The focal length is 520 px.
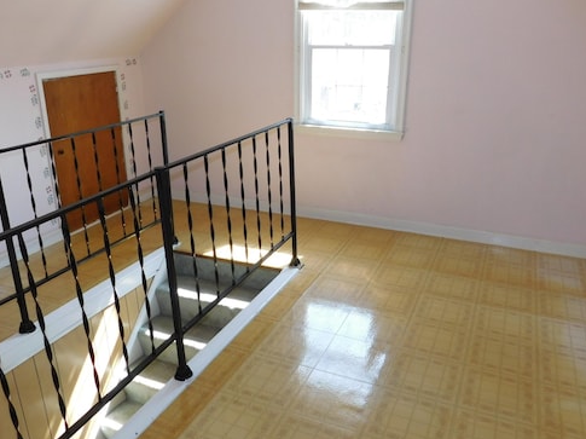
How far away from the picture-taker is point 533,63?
3.69 meters

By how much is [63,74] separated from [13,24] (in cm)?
83

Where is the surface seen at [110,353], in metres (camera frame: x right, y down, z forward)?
(-1.35, 0.99, 3.78)

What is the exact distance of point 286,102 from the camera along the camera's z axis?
454 cm

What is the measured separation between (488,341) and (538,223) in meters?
1.53

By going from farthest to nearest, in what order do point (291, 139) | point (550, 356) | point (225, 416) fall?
point (291, 139), point (550, 356), point (225, 416)

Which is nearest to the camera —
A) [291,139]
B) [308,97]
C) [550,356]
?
[550,356]

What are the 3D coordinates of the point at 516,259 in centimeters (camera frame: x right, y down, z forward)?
(166, 30, 390)

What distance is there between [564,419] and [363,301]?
1301 millimetres

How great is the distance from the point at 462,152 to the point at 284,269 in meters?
1.67

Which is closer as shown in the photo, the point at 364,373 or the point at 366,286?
the point at 364,373

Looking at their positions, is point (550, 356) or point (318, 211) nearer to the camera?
point (550, 356)

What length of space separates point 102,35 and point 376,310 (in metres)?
3.09

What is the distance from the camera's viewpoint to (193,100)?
194 inches

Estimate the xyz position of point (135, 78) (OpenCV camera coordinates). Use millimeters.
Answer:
(-1527, -1372, 5019)

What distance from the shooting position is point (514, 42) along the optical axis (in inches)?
146

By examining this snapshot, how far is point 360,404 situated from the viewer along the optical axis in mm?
2384

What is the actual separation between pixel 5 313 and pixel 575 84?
410cm

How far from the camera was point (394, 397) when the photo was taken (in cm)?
243

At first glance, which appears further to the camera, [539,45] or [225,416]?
[539,45]

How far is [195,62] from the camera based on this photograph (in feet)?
15.7

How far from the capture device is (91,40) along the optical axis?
416 cm

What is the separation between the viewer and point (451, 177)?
418 centimetres
